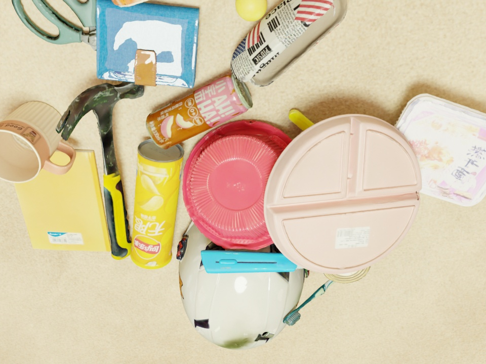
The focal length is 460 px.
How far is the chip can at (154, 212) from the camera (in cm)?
74.3
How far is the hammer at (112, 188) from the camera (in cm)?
71.7
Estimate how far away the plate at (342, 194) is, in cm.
62.4
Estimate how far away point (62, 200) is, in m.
0.781
